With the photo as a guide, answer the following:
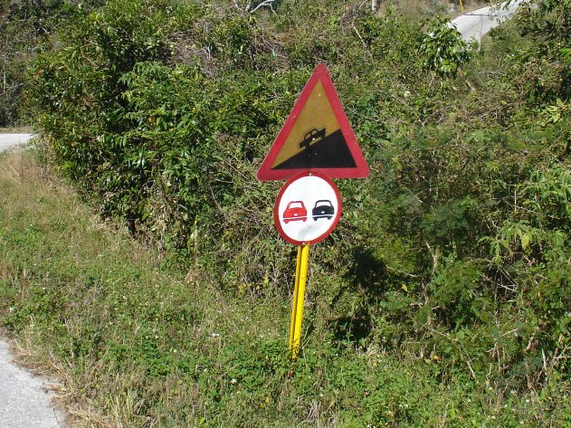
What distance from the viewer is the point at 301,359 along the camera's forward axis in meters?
5.10

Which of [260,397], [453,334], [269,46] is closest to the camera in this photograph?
[260,397]

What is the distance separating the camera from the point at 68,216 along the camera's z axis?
32.5 ft

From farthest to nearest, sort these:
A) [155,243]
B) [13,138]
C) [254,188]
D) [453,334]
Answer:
1. [13,138]
2. [155,243]
3. [254,188]
4. [453,334]

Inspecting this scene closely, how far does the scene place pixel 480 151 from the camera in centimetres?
571

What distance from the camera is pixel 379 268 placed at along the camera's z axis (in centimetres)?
622

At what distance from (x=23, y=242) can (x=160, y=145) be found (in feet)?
6.61

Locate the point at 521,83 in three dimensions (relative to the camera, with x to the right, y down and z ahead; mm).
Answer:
(2303, -1280, 7507)

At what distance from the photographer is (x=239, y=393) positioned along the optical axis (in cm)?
460

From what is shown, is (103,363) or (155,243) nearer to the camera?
(103,363)

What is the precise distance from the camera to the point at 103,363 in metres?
5.02

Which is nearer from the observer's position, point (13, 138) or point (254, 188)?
point (254, 188)

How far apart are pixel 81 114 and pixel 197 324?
510cm

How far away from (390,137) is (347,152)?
6.26 feet

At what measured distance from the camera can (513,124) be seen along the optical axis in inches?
270

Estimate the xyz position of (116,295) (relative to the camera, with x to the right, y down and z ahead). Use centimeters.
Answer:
(-146, 70, 644)

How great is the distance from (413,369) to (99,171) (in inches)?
238

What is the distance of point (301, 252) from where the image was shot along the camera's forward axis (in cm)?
492

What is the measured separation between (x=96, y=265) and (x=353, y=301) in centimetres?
272

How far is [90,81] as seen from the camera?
375 inches

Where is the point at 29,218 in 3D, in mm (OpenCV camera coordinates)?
(-3353, 65, 9660)

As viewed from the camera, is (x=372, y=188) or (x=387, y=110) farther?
(x=387, y=110)

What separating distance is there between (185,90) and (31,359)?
348cm
